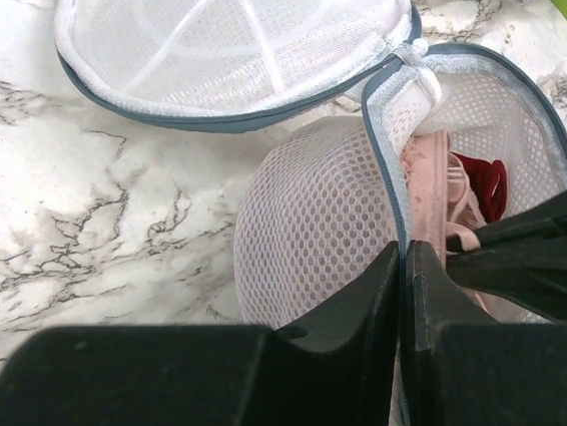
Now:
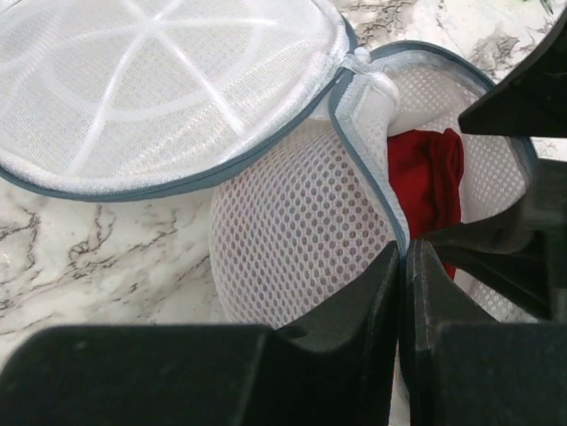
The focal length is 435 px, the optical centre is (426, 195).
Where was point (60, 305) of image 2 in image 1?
[133, 277]
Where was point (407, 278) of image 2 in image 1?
on the gripper
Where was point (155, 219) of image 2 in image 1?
[225, 209]
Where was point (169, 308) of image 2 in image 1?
[225, 295]
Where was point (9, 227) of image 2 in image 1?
[103, 199]
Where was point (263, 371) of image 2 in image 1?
on the gripper
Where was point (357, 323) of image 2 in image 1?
on the gripper
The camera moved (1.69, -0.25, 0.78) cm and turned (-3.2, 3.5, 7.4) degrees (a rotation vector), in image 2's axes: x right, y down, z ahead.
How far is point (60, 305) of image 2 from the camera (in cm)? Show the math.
Same point in image 1: (133, 277)
Lens distortion: too large to triangulate
Estimated depth ≈ 19.5 cm
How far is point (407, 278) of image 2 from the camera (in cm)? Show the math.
Same point in image 1: it moves with the camera, so can't triangulate
Estimated depth ≈ 10.8 cm
